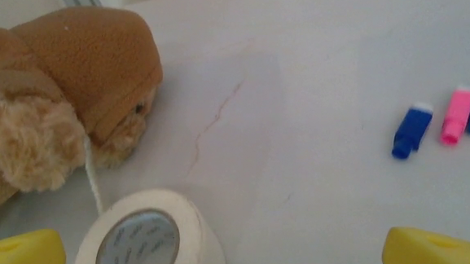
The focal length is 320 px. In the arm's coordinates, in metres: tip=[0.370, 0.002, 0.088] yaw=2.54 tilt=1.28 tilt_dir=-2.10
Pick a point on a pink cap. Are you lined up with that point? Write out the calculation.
Pink cap: pixel (456, 118)
Spot straight below the gripper: below the picture
Error right in the picture ≈ 0.118 m
Error up in the picture ≈ 0.086 m
Picture right, in the arm's axes = (cos(yaw), sin(yaw)) = (cos(2.54), sin(2.54)) = (-0.824, 0.566)
Picture up, in the arm's axes = (-sin(yaw), cos(yaw)) = (-0.566, -0.824)
Move = error right × picture right + error up × picture up = 0.118 × (-0.824, 0.566) + 0.086 × (-0.566, -0.824) = (-0.146, -0.004) m
New position = tip + move = (0.370, 0.002) + (-0.146, -0.004) = (0.224, -0.002) m
Length of the move = √((-0.146)² + (-0.004)²) = 0.146 m
Lined up (within 0.02 m)? 0.146 ≥ 0.02, so no
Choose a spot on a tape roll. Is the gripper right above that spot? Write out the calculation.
Tape roll: pixel (150, 261)
Spot straight below the gripper: below the picture
Error right in the picture ≈ -0.063 m
Error up in the picture ≈ 0.035 m
Picture right, in the arm's axes = (cos(yaw), sin(yaw)) = (cos(2.54), sin(2.54)) = (-0.824, 0.566)
Picture up, in the arm's axes = (-sin(yaw), cos(yaw)) = (-0.566, -0.824)
Move = error right × picture right + error up × picture up = -0.063 × (-0.824, 0.566) + 0.035 × (-0.566, -0.824) = (0.032, -0.064) m
New position = tip + move = (0.370, 0.002) + (0.032, -0.064) = (0.402, -0.062) m
Length of the move = √(0.032² + (-0.064)²) = 0.072 m
Lined up (within 0.02 m)? 0.072 ≥ 0.02, so no
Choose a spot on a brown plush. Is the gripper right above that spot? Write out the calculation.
Brown plush: pixel (74, 72)
Spot straight below the gripper: below the picture
Error right in the picture ≈ -0.096 m
Error up in the picture ≈ 0.127 m
Picture right, in the arm's axes = (cos(yaw), sin(yaw)) = (cos(2.54), sin(2.54)) = (-0.824, 0.566)
Picture up, in the arm's axes = (-sin(yaw), cos(yaw)) = (-0.566, -0.824)
Move = error right × picture right + error up × picture up = -0.096 × (-0.824, 0.566) + 0.127 × (-0.566, -0.824) = (0.007, -0.159) m
New position = tip + move = (0.370, 0.002) + (0.007, -0.159) = (0.377, -0.157) m
Length of the move = √(0.007² + (-0.159)²) = 0.159 m
Lined up (within 0.02 m)? 0.159 ≥ 0.02, so no
